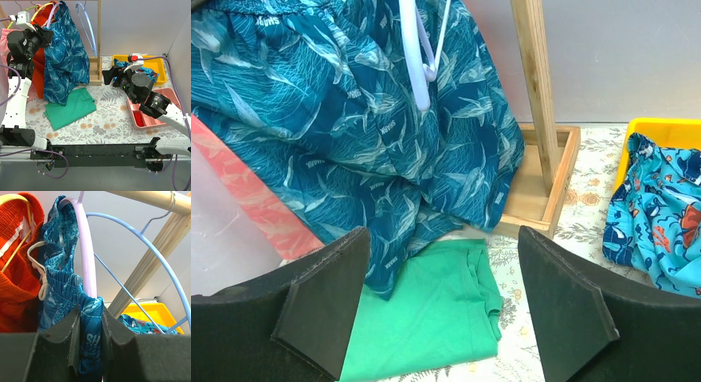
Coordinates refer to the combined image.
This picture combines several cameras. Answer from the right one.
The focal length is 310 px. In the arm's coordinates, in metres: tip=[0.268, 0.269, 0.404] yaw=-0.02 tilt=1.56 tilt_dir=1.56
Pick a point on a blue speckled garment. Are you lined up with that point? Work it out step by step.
Blue speckled garment: at (660, 215)
Going straight down, the gripper lands at: (546, 373)
Offset right in the picture ≈ 0.191 m
Offset up in the picture ≈ 0.162 m
Picture right, in the arm's axes = (cos(yaw), sin(yaw)) = (cos(-0.02), sin(-0.02)) = (1.000, -0.020)
Picture up, in the arm's axes = (-sin(yaw), cos(yaw)) = (0.020, 1.000)
Move = offset right × picture right + offset up × picture up = 0.191 × (1.000, -0.020) + 0.162 × (0.020, 1.000) = (0.194, 0.158) m
Goal = tip + move = (0.268, 0.269) + (0.194, 0.158) = (0.462, 0.427) m
Length of the move = √(0.194² + 0.158²) = 0.250 m
Lined up (within 0.02 m)? 0.250 ≥ 0.02, so no
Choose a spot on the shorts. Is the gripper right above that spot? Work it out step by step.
Shorts: at (343, 119)
Going straight down, the gripper lands at: (546, 373)
Offset right in the picture ≈ -0.158 m
Offset up in the picture ≈ 0.235 m
Picture right, in the arm's axes = (cos(yaw), sin(yaw)) = (cos(-0.02), sin(-0.02)) = (1.000, -0.020)
Picture up, in the arm's axes = (-sin(yaw), cos(yaw)) = (0.020, 1.000)
Move = offset right × picture right + offset up × picture up = -0.158 × (1.000, -0.020) + 0.235 × (0.020, 1.000) = (-0.153, 0.238) m
Goal = tip + move = (0.268, 0.269) + (-0.153, 0.238) = (0.115, 0.507) m
Length of the move = √((-0.153)² + 0.238²) = 0.283 m
Lined up (within 0.02 m)? 0.283 ≥ 0.02, so no
